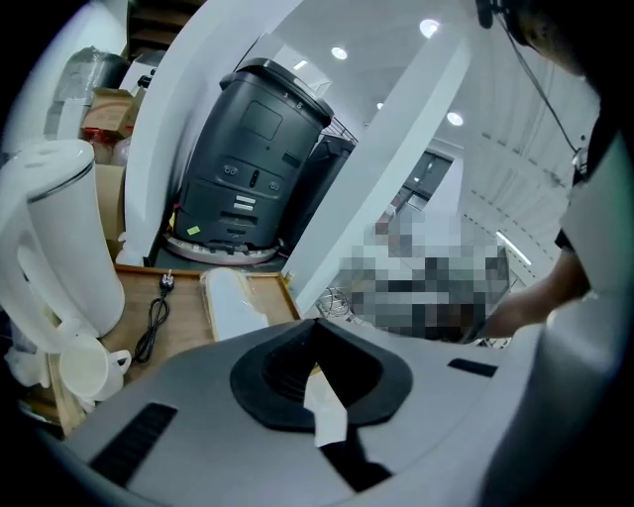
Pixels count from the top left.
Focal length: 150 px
If you stretched a string from the black machine located at (249, 169) straight to the spot at (207, 271), how long would it be (millimetres)? 507 mm
How much deeper does the spot at (384, 135) sit in the image than the spot at (193, 275) (millimetres)? 268 mm
Depth of the spot at (347, 120) from the viewer (millimetres)? 4594 mm
